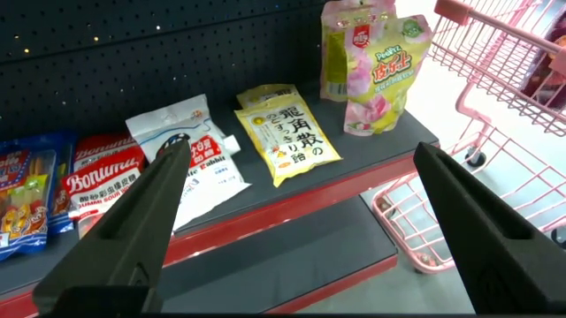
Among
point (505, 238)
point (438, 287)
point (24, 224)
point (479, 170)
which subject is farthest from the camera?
point (479, 170)

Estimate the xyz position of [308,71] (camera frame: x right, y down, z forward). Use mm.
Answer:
(65, -216, 672)

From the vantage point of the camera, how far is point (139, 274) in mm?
81

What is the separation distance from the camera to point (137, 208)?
0.089 metres

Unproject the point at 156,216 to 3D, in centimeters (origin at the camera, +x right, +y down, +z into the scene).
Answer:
(-4.0, 1.7, 9.3)

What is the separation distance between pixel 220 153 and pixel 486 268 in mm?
434

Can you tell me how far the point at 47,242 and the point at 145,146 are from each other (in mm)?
192

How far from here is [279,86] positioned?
0.646 m

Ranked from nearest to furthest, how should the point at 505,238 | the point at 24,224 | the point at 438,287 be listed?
the point at 505,238, the point at 24,224, the point at 438,287

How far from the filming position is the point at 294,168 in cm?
48.6

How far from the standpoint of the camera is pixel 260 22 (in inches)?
21.55

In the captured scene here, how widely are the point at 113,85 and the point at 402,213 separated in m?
0.873

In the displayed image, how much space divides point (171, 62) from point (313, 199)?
0.359 m

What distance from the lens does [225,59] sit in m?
0.572

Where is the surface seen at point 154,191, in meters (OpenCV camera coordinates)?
(-0.042, 0.009, 0.096)

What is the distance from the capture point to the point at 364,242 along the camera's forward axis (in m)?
0.834

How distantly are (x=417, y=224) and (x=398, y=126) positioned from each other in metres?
0.508

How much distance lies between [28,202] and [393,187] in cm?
92.2

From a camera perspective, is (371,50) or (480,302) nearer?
(480,302)

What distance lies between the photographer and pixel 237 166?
50.6cm

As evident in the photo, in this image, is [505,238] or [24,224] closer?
[505,238]

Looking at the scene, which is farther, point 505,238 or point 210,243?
point 210,243

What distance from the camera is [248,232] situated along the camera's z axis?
1.547ft
